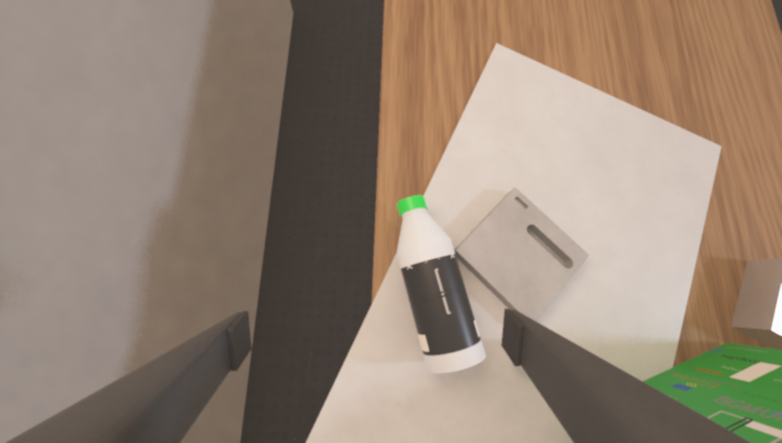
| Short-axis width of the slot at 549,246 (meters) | 0.013 meters |
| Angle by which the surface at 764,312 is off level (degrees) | 90° |
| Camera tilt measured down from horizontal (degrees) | 76° |
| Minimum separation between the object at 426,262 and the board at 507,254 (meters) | 0.008 meters |
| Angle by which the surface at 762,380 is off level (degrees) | 90° |
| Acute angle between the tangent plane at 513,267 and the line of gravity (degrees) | 90° |
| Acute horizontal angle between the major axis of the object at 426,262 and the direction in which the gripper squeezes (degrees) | 76° |
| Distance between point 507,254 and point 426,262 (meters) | 0.103 meters |
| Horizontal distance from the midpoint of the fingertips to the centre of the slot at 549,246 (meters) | 0.204 meters |
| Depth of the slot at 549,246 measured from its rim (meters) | 0.015 meters |
